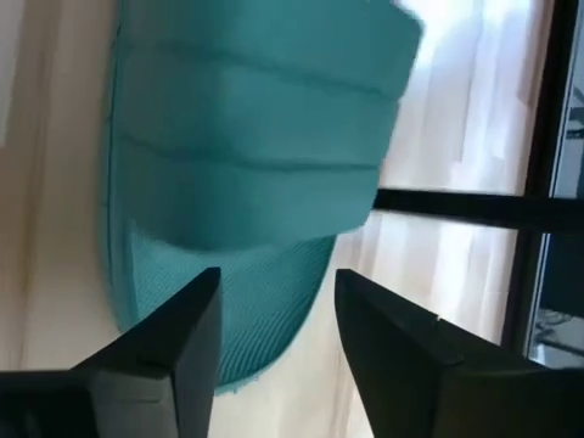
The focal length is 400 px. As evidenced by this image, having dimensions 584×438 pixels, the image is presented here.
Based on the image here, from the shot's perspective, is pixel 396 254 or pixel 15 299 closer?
pixel 15 299

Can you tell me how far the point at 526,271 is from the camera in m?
0.384

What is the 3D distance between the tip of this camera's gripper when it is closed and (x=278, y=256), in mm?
49

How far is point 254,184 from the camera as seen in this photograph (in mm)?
104

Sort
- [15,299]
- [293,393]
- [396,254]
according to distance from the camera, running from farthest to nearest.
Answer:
[396,254], [293,393], [15,299]

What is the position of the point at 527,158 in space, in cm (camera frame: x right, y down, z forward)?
(21.1, -5.4, 37.6)

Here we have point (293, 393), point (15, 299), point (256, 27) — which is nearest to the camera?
point (256, 27)

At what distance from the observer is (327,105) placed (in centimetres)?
11.4

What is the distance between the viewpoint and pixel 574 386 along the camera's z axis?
0.042 meters

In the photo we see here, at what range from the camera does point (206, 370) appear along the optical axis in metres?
0.078

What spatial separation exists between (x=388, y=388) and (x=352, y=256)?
0.143m

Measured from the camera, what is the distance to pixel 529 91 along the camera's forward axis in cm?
36.4

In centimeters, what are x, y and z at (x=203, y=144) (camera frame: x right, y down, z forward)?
(-2.2, -1.8, 9.6)

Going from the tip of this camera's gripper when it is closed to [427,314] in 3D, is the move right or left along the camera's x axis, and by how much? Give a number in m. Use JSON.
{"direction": "right", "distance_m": 0.027}

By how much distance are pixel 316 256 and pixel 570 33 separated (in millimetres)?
371

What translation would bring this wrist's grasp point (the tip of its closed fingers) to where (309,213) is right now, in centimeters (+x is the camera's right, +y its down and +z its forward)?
(0.5, -1.9, 1.1)

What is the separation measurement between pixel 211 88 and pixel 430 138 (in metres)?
0.202

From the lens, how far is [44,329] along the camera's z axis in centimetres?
12.0

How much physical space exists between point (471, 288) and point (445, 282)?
45mm

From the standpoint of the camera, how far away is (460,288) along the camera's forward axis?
1.032ft

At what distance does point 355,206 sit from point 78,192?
92 mm

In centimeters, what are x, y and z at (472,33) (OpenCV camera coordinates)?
(12.4, -12.8, 28.5)

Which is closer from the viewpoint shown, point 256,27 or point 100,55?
point 256,27

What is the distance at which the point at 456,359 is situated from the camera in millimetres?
64

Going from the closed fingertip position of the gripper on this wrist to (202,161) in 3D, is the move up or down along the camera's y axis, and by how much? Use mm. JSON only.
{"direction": "up", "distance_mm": 32}

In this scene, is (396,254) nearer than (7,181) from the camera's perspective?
No

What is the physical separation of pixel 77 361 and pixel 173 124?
0.090m
